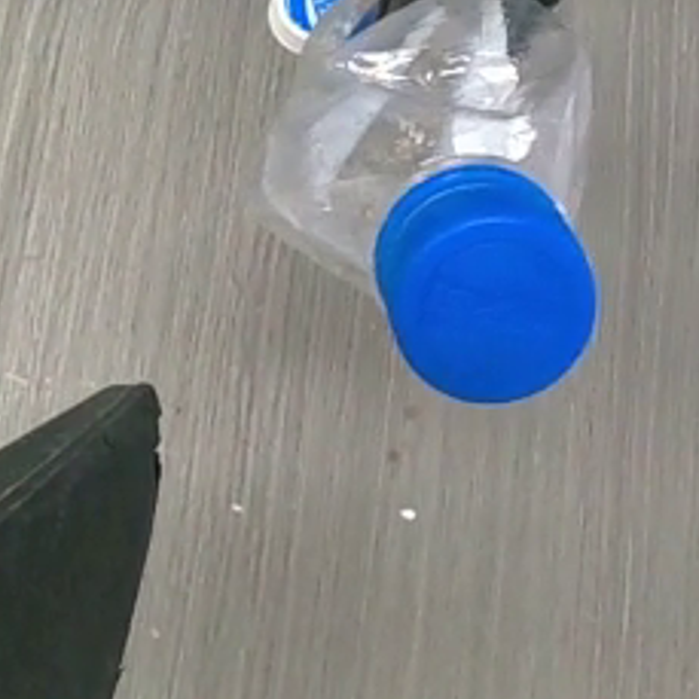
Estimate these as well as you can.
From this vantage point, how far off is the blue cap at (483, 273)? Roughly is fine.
The depth is 6 inches.
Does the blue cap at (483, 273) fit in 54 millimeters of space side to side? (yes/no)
Yes
